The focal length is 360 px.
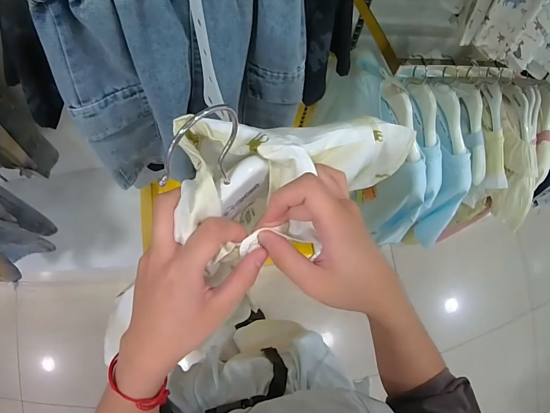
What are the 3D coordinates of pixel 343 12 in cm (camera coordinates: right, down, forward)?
(8.5, -20.8, 35.1)

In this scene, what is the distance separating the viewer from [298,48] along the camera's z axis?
1.123 feet

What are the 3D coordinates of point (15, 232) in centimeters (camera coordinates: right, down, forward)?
(-51.0, 6.2, 58.0)

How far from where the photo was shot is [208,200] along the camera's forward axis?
0.226 meters

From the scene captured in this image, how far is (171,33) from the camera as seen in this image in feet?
0.853

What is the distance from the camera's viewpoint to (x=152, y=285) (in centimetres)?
22.7

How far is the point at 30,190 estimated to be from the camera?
99.9cm

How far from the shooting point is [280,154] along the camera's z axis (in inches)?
9.63

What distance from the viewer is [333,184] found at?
0.268m

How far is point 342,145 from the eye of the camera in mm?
307

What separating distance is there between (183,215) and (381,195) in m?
0.581

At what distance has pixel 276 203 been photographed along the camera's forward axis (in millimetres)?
233

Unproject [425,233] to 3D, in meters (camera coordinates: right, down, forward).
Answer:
(0.353, 0.066, 0.783)

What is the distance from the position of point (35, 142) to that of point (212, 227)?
725 millimetres
